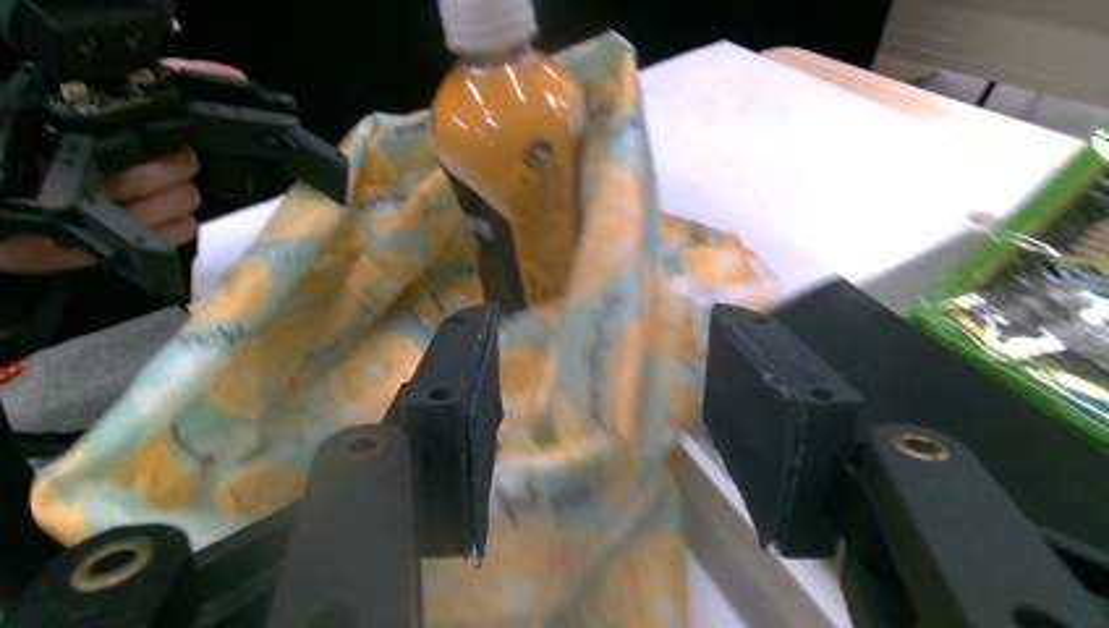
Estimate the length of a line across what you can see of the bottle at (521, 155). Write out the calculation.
Real span ≈ 5.2 cm
Edge pixels: (438, 155), (579, 155)
Span in pixels = 579 - 438 = 141 px
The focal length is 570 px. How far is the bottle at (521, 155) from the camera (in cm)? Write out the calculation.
Distance = focal length · real span / span in pixels = 570 · 5.2 / 141 = 21.0 cm
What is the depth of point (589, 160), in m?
0.221
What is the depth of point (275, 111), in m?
0.278
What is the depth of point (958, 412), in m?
0.166
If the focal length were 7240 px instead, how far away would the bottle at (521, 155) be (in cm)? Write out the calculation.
Distance = focal length · real span / span in pixels = 7240 · 5.2 / 141 = 267.0 cm
